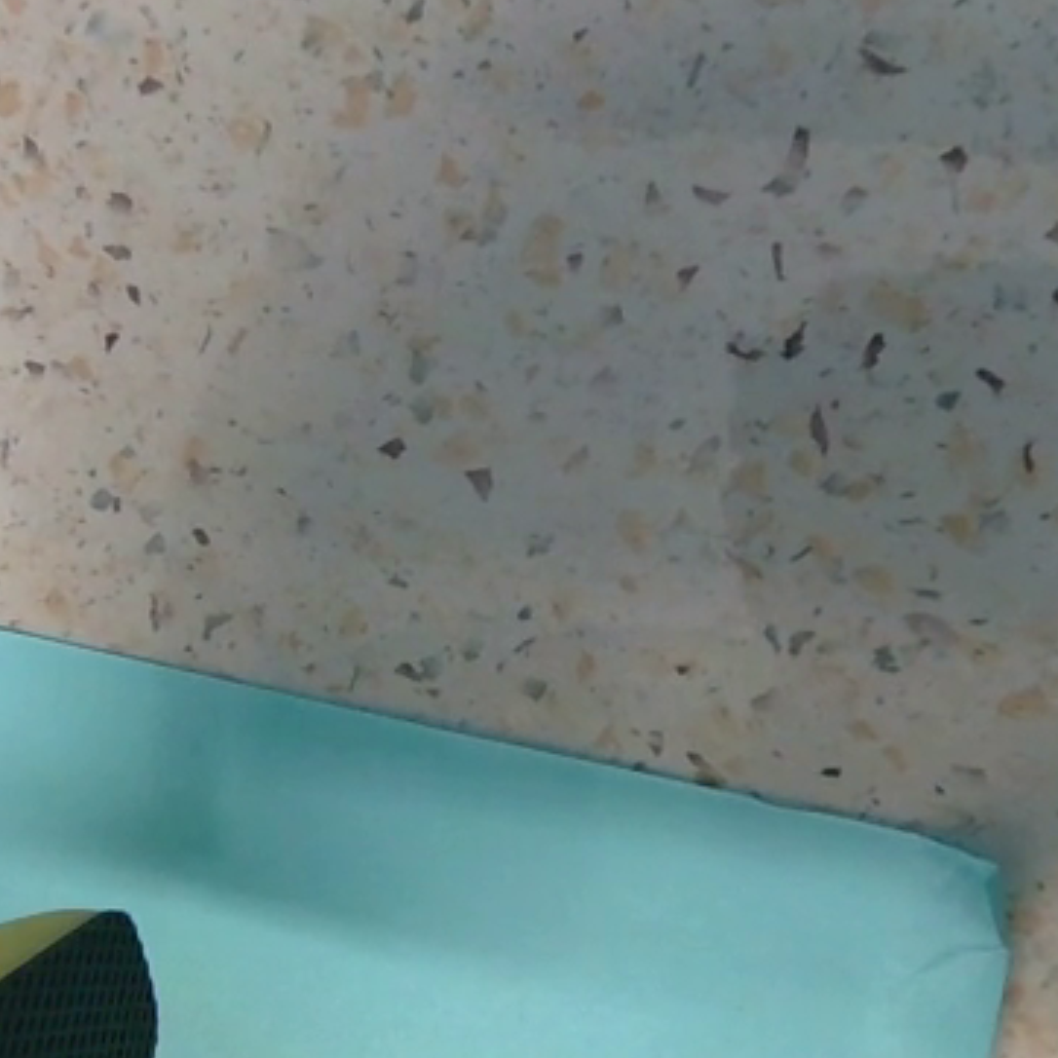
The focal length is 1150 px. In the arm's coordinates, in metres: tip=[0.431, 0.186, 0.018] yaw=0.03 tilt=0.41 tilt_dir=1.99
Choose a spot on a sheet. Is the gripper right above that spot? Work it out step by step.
Sheet: at (472, 971)
Going straight down, the gripper lands at: (710, 927)
Error right in the picture ≈ -0.023 m
Error up in the picture ≈ -0.005 m
Picture right, in the arm's axes = (cos(yaw), sin(yaw)) = (cos(0.03), sin(0.03)) = (1.000, 0.030)
Picture up, in the arm's axes = (-sin(yaw), cos(yaw)) = (-0.030, 1.000)
Move = error right × picture right + error up × picture up = -0.023 × (1.000, 0.030) + (-0.005) × (-0.030, 1.000) = (-0.023, -0.006) m
Goal = tip + move = (0.431, 0.186) + (-0.023, -0.006) = (0.408, 0.180) m
Distance to move = √((-0.023)² + (-0.006)²) = 0.024 m
Lined up (within 0.02 m)? 0.024 ≥ 0.02, so no
